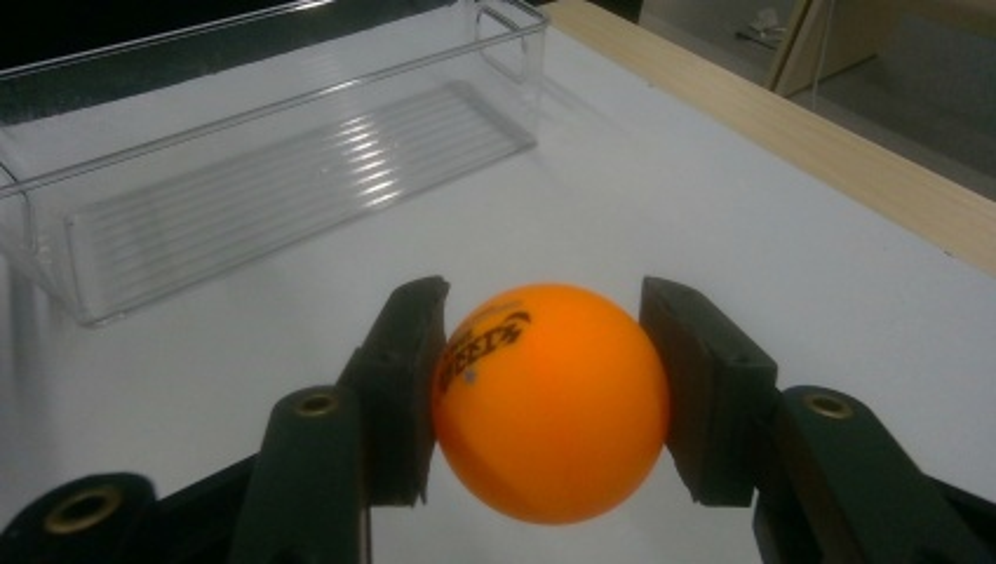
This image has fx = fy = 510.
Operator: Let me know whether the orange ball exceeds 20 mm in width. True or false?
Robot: True.
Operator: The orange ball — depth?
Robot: 69 mm.
